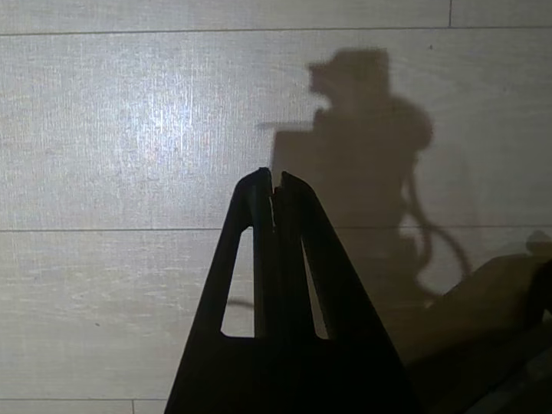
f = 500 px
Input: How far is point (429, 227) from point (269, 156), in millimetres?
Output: They're about 182 mm apart.
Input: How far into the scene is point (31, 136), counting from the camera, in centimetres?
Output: About 47.9 cm.
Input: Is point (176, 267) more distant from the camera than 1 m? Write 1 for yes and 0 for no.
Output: 0
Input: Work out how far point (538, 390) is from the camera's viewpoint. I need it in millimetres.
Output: Depth: 326 mm.
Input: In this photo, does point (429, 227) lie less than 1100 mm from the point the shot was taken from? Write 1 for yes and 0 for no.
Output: 1
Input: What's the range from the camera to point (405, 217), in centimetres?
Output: I'd estimate 52.7 cm.
